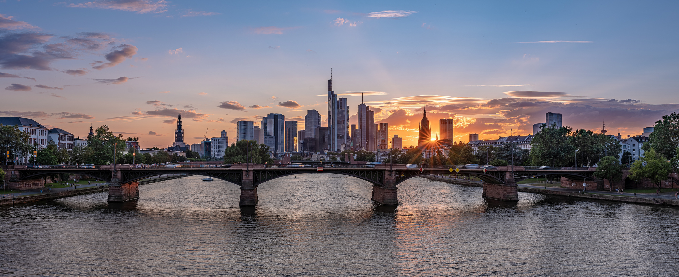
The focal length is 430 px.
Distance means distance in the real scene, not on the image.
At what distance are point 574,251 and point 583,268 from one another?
20.6ft

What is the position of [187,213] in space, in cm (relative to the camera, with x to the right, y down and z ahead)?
(-2500, 1228, 7058)

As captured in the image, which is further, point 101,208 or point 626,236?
point 101,208

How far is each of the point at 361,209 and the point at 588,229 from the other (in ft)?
115

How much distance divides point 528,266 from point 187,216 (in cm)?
4921

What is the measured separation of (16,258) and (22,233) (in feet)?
43.3

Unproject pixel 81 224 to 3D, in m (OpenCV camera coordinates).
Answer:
(-35.25, 11.82, 58.42)

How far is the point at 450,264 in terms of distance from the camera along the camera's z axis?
39.7m

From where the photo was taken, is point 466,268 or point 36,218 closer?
point 466,268

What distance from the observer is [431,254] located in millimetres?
43241

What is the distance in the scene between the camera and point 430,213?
73.0 metres

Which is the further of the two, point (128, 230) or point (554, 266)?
point (128, 230)

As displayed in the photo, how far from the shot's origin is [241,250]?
44284 mm

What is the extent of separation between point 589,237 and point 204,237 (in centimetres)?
4506

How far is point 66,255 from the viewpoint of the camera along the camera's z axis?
41.7 m

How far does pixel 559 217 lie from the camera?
6637 centimetres

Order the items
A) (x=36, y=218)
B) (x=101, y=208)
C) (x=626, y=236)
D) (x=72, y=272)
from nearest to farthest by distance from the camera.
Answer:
(x=72, y=272) < (x=626, y=236) < (x=36, y=218) < (x=101, y=208)

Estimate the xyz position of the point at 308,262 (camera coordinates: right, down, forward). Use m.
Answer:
(-2.87, 11.56, 40.05)

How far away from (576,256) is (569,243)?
626cm

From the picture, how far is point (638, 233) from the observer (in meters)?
52.6

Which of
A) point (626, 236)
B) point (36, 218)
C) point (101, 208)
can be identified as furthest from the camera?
point (101, 208)

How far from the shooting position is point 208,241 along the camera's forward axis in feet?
158

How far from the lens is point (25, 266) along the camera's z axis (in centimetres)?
3795
